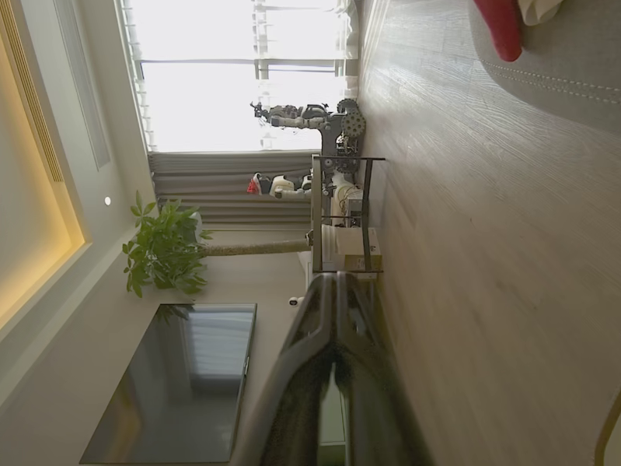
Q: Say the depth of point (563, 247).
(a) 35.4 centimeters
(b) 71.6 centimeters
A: b
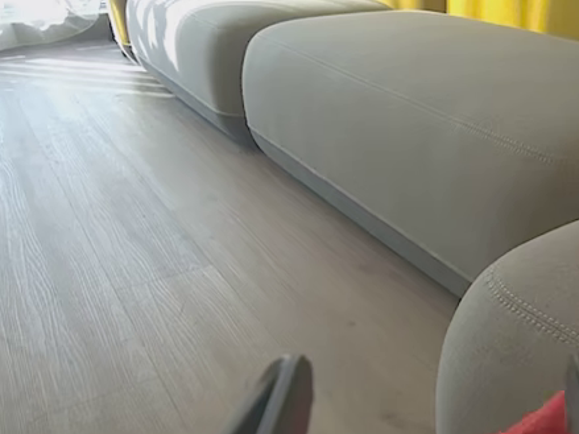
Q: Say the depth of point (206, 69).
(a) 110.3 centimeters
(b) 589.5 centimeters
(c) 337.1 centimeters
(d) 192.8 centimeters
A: d
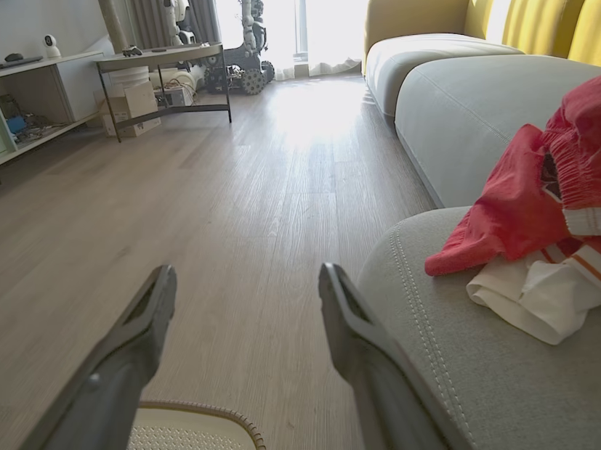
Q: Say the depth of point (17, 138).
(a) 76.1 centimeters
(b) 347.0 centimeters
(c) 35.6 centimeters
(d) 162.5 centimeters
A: d
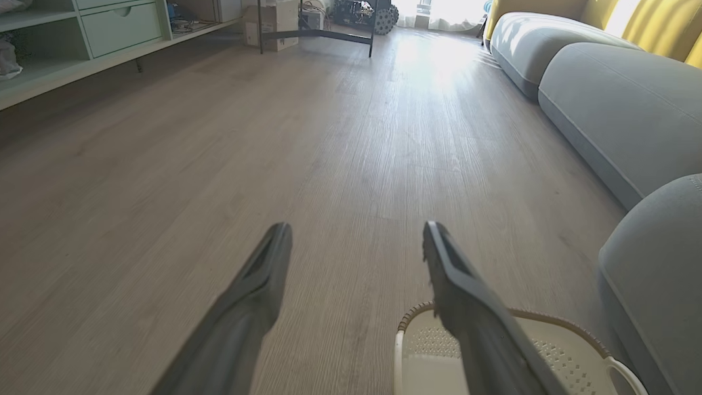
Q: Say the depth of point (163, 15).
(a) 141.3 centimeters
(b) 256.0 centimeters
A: a
